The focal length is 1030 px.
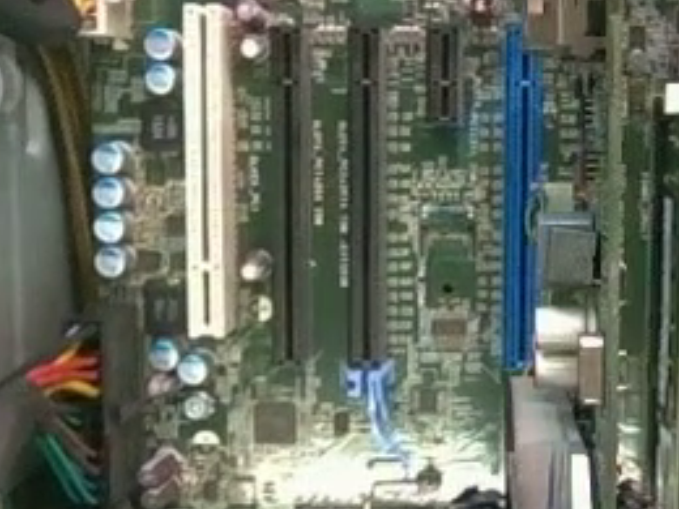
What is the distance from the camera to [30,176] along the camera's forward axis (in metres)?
0.271

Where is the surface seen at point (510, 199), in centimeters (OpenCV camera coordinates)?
(4.5, -1.5, 26.9)

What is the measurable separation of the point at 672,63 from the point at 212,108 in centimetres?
12.0

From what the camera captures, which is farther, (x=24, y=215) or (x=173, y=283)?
(x=173, y=283)

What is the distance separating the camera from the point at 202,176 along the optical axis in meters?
0.271

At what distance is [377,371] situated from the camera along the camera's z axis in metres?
0.273

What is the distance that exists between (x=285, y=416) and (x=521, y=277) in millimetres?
75

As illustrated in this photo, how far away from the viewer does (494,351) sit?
279mm

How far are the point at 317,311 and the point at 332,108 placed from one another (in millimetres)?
55

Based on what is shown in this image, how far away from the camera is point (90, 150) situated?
11.31 inches

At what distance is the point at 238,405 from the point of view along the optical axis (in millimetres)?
291

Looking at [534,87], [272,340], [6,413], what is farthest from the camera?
[272,340]

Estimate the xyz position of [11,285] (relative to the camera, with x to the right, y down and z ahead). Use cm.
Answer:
(-7.8, 0.7, 26.2)

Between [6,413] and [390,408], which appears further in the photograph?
[390,408]

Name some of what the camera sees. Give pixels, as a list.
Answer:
- gpu (552, 442)

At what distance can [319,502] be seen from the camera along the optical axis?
0.291 meters

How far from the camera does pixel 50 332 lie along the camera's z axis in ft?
0.920

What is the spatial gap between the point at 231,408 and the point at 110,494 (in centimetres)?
3.8
